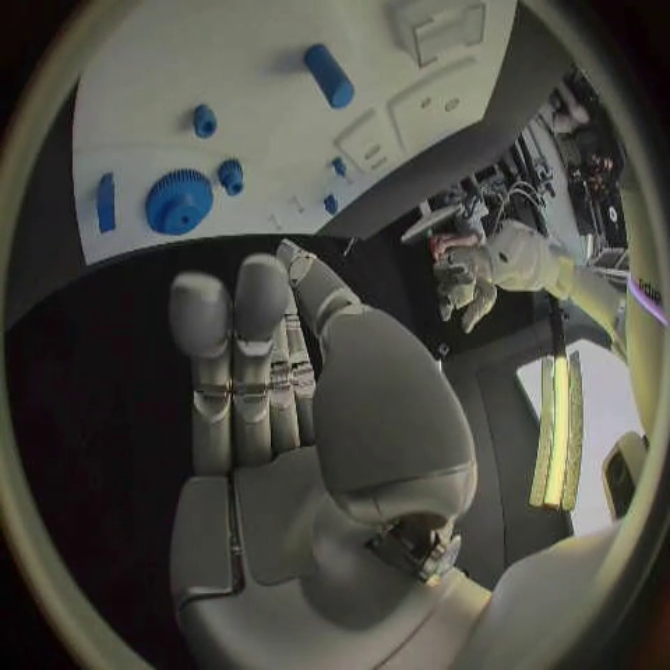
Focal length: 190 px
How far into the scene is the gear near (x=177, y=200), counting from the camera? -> I'd say 4.1 in.
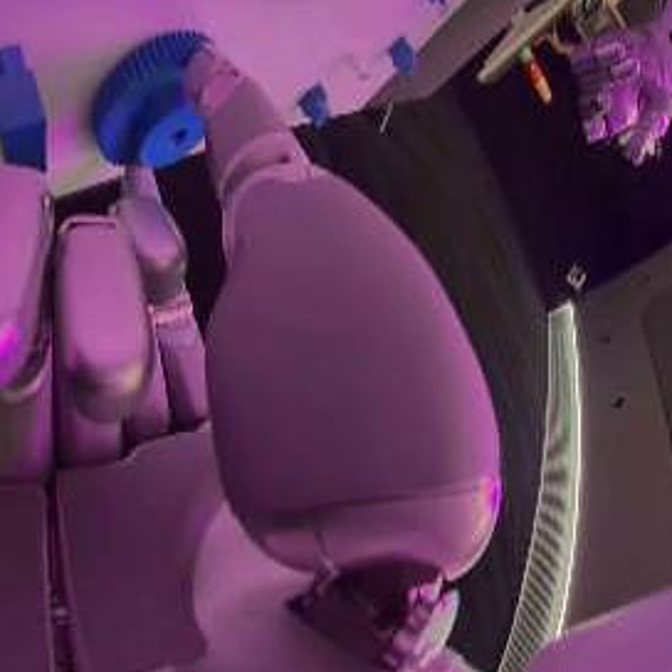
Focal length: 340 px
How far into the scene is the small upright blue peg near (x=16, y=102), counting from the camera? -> I'd say 1.7 in.
